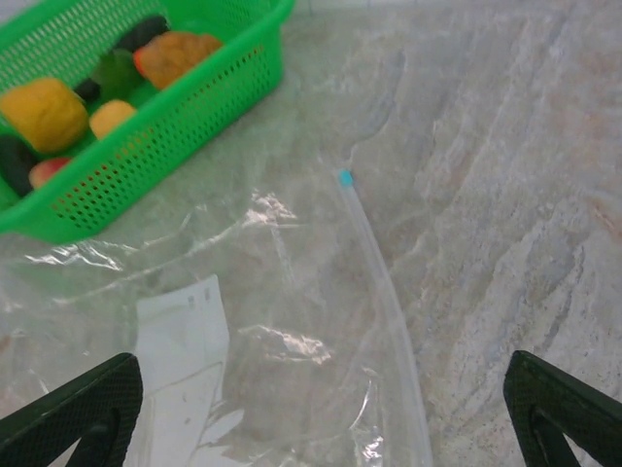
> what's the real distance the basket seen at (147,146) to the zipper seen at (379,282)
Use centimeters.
They're about 23.9 cm apart.
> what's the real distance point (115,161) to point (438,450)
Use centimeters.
They're about 33.7 cm apart.
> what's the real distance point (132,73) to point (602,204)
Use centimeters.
They're about 49.7 cm apart.
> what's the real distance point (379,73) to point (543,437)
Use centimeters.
They're about 40.1 cm apart.
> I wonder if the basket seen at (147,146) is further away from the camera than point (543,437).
Yes
